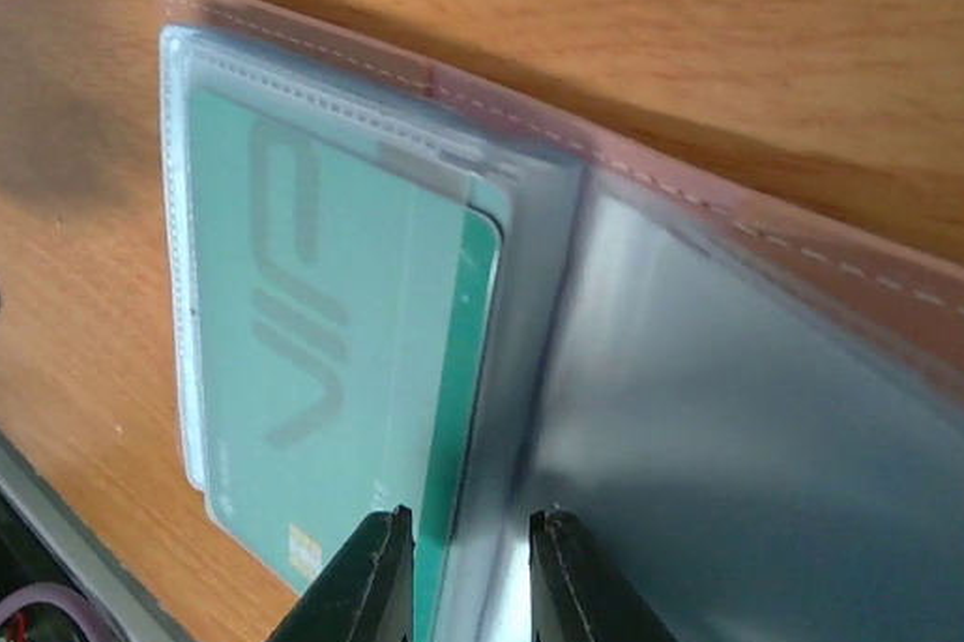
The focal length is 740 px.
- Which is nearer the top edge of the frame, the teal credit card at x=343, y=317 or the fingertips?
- the teal credit card at x=343, y=317
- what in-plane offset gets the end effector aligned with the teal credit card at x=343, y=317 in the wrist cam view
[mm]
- left by 17 millimeters and up by 26 millimeters
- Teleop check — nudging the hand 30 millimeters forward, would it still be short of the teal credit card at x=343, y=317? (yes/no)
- no
